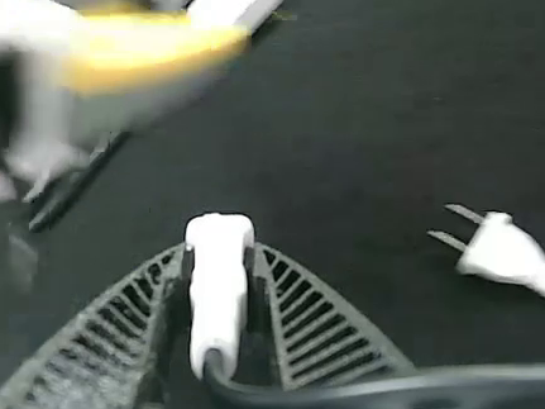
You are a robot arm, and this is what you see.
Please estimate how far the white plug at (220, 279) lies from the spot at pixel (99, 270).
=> 5.3 inches
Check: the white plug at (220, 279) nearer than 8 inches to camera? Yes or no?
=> Yes
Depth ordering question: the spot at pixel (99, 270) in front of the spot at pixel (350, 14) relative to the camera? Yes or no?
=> Yes
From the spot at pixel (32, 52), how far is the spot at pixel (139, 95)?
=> 1.2 inches
